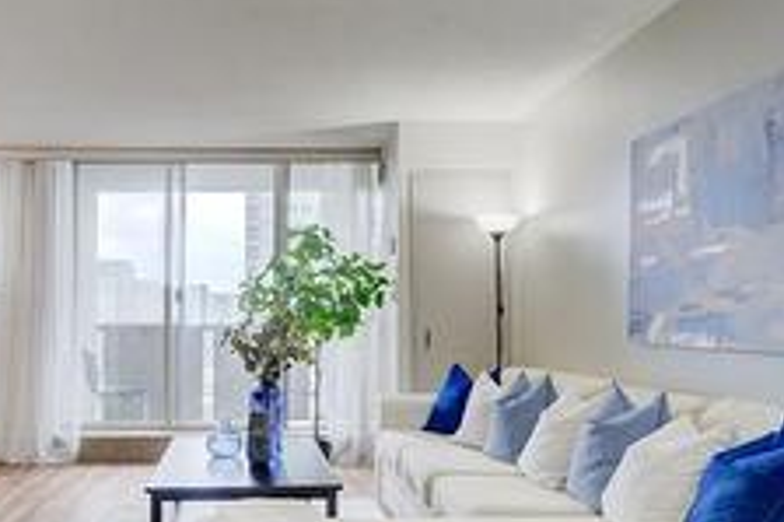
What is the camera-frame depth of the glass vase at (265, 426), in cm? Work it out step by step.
Edge pixels: (267, 379), (261, 470)
True span across the line of sight: about 39.3 cm
Span in pixels = sqrt((267 - 261)^2 + (470 - 379)^2) = 91 px
Focal length: about 870 px
Depth = focal length * true span / span in pixels = 870 * 39.3 / 91 = 375.7 cm
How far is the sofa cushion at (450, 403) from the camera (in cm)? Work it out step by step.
Edge pixels: (463, 365), (434, 434)
True span across the line of sight: about 41.1 cm
Span in pixels = sqrt((463 - 434)^2 + (434 - 365)^2) = 75 px
Depth = focal length * true span / span in pixels = 870 * 41.1 / 75 = 476.8 cm
